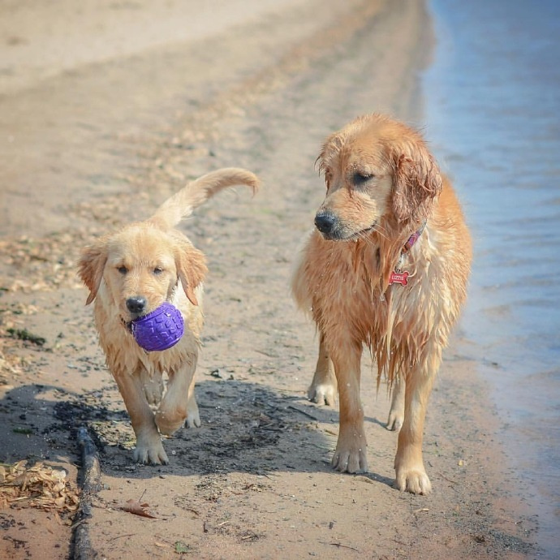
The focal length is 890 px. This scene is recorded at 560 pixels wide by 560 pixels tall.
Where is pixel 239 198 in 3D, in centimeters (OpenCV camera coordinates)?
(-45, -92, 1005)

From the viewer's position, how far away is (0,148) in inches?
454

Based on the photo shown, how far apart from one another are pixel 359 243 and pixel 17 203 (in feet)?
18.5

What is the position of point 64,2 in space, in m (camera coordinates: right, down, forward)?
(-5.14, -6.63, 21.34)

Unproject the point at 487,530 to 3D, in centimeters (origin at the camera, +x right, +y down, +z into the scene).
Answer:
(104, 126, 449)

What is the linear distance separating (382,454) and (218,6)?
22.2 meters

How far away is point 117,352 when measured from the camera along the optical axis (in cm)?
508

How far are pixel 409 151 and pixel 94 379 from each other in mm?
2710

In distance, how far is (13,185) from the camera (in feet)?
32.8

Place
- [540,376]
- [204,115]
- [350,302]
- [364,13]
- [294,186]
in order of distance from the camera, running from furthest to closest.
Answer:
[364,13], [204,115], [294,186], [540,376], [350,302]

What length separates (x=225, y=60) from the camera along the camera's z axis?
18875 millimetres

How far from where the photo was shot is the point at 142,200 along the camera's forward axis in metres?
9.66

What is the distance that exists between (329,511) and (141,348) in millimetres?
1392

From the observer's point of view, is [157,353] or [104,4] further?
[104,4]

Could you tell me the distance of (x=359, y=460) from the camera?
5047 millimetres

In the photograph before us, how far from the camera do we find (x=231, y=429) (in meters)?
5.43

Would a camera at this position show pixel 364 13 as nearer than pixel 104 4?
No

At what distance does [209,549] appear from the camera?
4.08m

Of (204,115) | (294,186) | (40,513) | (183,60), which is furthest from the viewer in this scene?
(183,60)

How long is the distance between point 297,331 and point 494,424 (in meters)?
1.82

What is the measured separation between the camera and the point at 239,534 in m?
4.23

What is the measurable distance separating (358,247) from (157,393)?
1.63 metres
